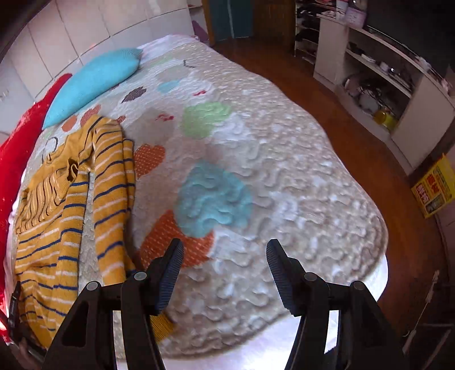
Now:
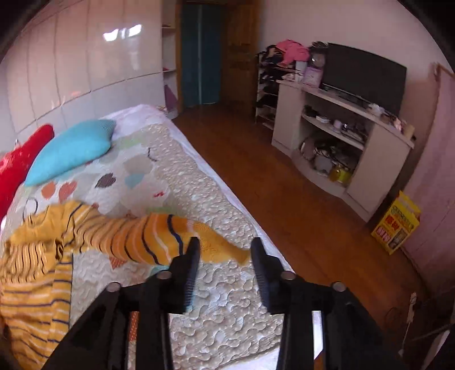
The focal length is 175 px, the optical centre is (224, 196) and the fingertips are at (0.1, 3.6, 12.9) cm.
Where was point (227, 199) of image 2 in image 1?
[285, 96]
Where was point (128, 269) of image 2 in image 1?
[158, 175]
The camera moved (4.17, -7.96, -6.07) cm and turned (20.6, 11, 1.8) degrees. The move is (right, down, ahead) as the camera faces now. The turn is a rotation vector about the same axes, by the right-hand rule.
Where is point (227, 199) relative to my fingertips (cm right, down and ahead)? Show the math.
Match in image 1: (285, 96)
Lens distortion: too large to triangulate
Depth by eye ≈ 38.2 cm
Right of the camera = (x - centre x) * depth / focal length = (227 - 224) * 38.2 / 175 = 0.7 cm
Down from the camera = (y - centre y) * depth / focal length = (199 - 196) * 38.2 / 175 = 0.7 cm
From the fingertips = (right, down, depth) - fingertips = (0.7, 0.7, 38.2) - (0.1, 3.6, 12.9) = (0.6, -2.9, 25.3) cm
Would closing now pinch that exact spot? no
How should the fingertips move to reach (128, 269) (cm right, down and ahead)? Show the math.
Match in image 1: (158, 175)
Lens distortion: too large to triangulate
Depth by eye ≈ 26.0 cm
Right of the camera ≈ -17.1 cm
Down from the camera ≈ 13.1 cm
From the fingertips = (right, down, depth) - fingertips = (-17.1, 13.1, 26.0) - (0.1, 3.6, 12.9) = (-17.2, 9.5, 13.1) cm
Would closing now pinch that exact spot? no
